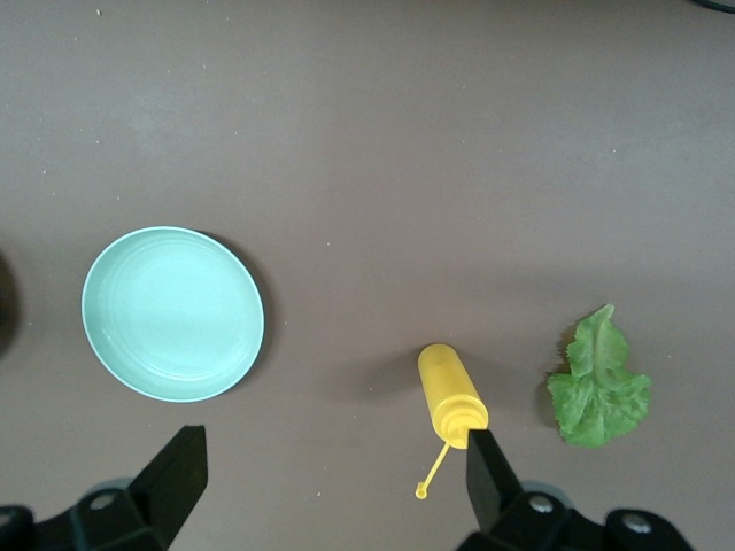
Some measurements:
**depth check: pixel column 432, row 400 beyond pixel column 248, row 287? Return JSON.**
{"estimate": false}

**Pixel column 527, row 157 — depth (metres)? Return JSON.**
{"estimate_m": 0.465}

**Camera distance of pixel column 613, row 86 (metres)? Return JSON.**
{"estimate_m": 0.449}

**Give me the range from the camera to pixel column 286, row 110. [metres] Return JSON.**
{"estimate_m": 0.458}

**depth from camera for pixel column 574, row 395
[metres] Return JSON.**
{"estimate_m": 0.497}

